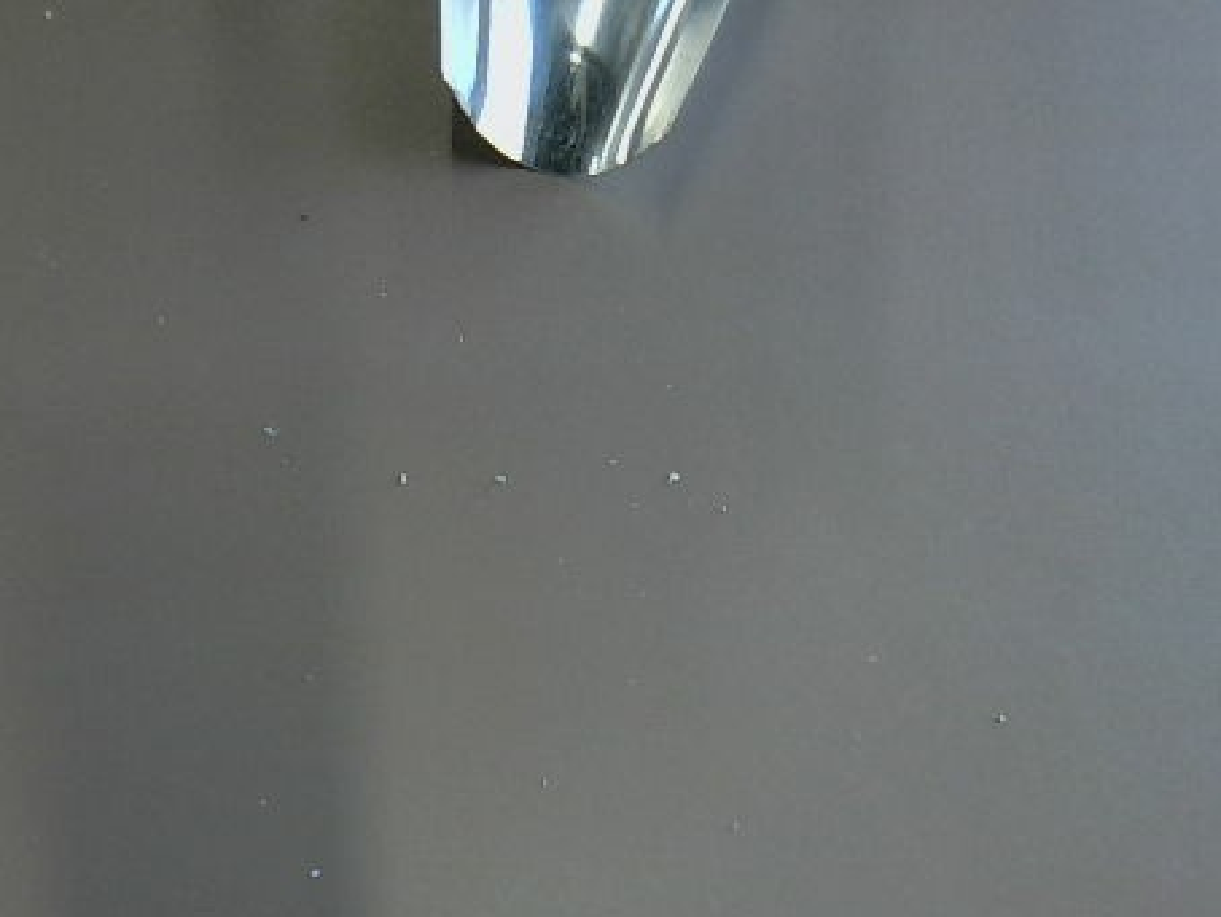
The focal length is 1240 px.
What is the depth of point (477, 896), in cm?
37.3
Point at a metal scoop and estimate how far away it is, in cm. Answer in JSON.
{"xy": [593, 33], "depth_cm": 35.5}
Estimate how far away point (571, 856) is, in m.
0.37
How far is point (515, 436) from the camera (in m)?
0.37
